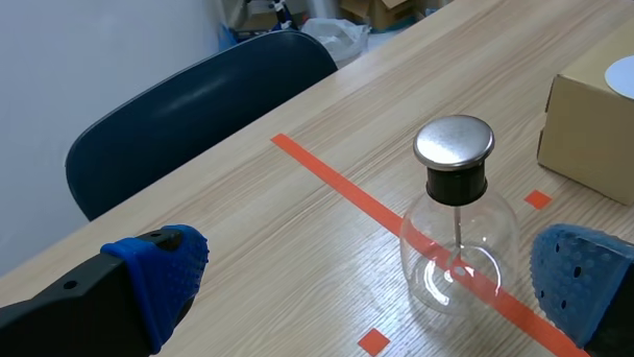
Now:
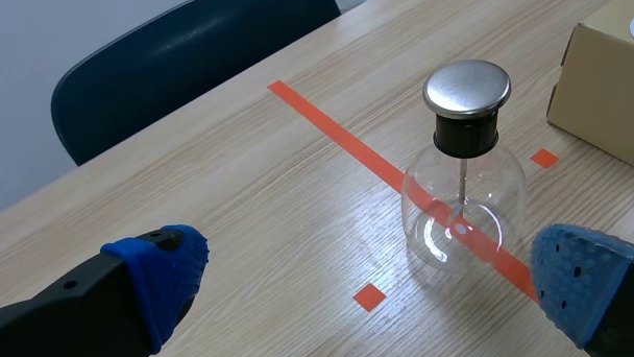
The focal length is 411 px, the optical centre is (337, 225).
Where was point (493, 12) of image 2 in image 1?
[481, 62]
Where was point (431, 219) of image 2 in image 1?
[430, 263]
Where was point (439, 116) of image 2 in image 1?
[430, 168]
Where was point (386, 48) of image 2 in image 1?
[381, 100]
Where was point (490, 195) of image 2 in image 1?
[485, 239]
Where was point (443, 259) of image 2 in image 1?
[444, 302]
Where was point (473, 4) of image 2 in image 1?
[462, 56]
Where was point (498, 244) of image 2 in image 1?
[498, 285]
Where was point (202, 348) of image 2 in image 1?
out of view
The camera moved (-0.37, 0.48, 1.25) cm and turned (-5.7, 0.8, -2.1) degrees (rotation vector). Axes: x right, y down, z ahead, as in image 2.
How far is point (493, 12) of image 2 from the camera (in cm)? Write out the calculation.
In image 1: (481, 62)
Lens distortion: small
Corrected for the turn = (481, 62) rotated by (5.7, -0.8, 2.1) degrees = (488, 19)
Shift in y = 19 - 12 = 7 px, too small to triangulate
Estimated depth ≈ 54.3 cm
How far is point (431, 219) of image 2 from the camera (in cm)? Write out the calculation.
In image 1: (430, 263)
Lens distortion: small
Corrected for the turn = (430, 263) rotated by (5.7, -0.8, 2.1) degrees = (423, 225)
Shift in x = 423 - 431 = -8 px, too small to triangulate
Estimated depth ≈ 29.6 cm
